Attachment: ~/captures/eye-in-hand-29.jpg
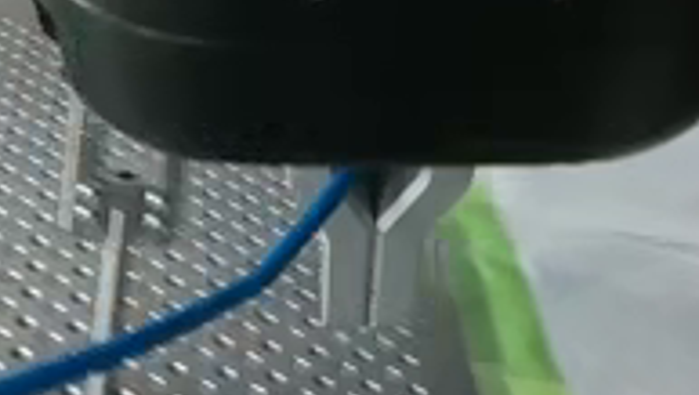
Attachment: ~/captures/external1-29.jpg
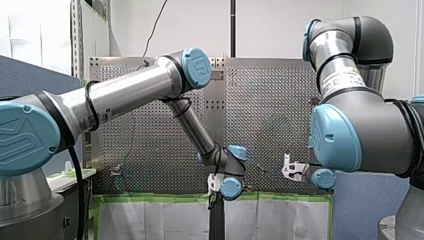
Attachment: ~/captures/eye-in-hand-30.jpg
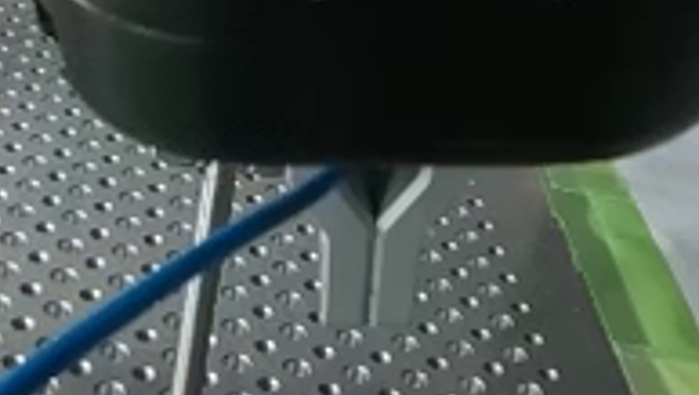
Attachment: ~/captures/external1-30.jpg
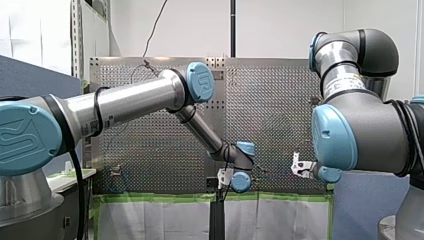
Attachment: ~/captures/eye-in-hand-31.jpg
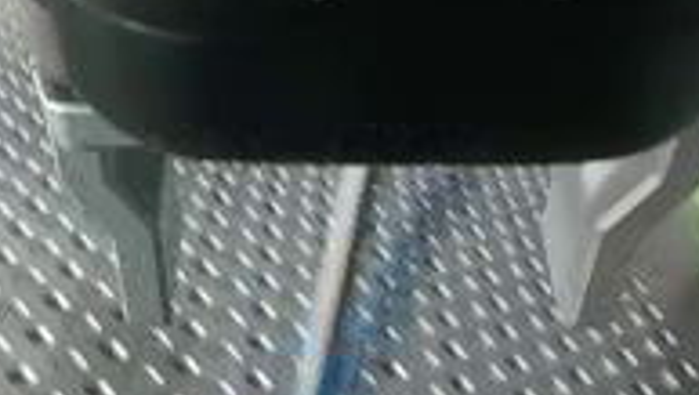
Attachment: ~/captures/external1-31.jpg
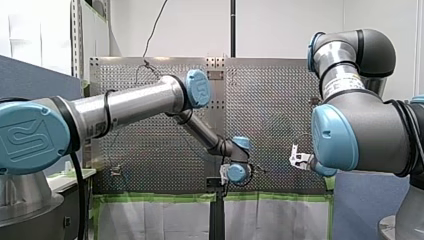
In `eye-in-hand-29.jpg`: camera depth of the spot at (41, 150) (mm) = 552
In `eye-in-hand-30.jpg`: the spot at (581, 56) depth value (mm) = 85
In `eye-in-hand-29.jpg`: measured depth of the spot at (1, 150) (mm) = 544
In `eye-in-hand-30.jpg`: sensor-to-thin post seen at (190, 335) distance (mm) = 271
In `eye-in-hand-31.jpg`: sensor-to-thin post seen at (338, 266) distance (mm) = 227
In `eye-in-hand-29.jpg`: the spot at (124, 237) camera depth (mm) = 310
